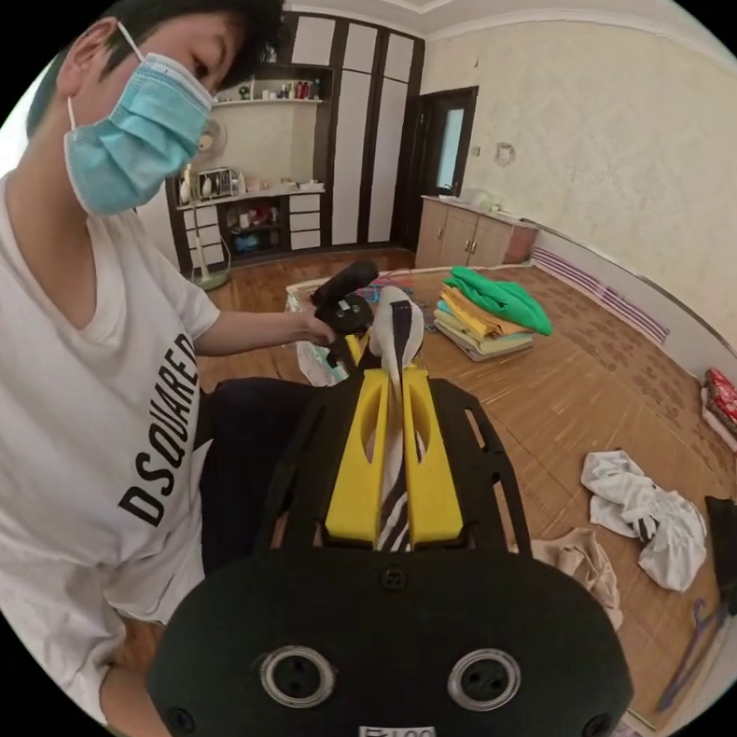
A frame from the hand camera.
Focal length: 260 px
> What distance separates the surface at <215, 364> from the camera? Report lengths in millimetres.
1477 millimetres
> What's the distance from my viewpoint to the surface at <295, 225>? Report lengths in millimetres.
2738 millimetres
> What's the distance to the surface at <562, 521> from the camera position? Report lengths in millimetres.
395 millimetres
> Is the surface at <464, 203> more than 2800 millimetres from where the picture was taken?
no
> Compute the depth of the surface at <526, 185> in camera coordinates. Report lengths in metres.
1.624 metres
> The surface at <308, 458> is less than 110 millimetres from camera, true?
yes
